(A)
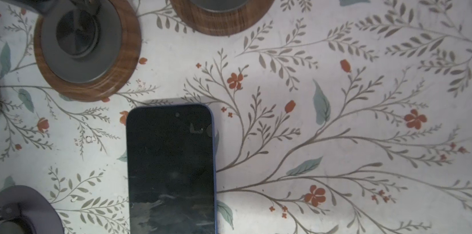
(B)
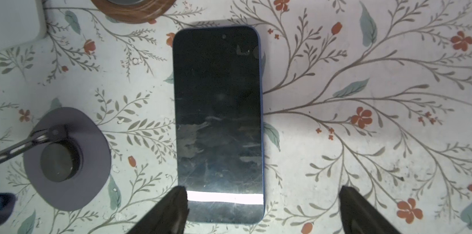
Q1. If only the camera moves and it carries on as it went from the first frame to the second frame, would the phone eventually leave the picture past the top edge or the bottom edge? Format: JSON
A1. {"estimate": "the top edge"}

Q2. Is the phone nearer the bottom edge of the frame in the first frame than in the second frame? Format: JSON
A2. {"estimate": "yes"}

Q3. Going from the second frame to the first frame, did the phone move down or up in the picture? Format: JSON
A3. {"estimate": "down"}

